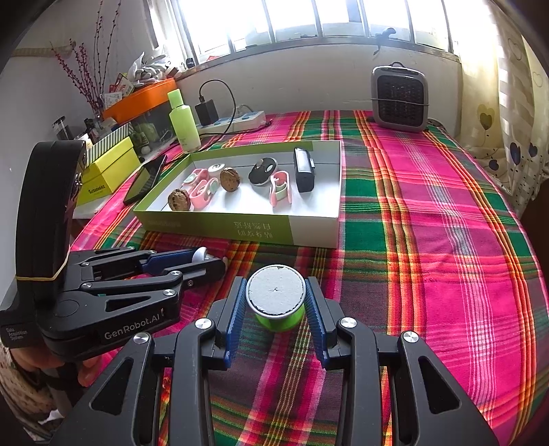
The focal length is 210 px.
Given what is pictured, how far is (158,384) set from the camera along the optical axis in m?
0.054

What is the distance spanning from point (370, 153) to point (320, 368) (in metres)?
0.286

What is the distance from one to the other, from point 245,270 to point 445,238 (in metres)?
0.190

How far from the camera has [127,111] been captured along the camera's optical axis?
469mm

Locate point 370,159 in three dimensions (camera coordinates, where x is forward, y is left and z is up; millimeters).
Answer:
(264, -138, 100)

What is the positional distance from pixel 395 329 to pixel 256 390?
9.9cm

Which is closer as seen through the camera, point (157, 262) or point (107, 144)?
point (157, 262)

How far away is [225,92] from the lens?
0.582 m

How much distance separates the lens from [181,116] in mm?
378

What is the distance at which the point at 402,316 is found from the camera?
0.118 m

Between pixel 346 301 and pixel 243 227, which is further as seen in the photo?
pixel 243 227

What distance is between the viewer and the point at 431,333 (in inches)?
3.99

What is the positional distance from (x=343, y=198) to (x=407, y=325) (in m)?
0.145

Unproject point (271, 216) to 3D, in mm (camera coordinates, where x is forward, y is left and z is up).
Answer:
(166, 1, 11)

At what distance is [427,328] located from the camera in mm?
105

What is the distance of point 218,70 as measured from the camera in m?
0.528

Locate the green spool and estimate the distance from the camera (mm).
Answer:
[278, 302], 107 mm
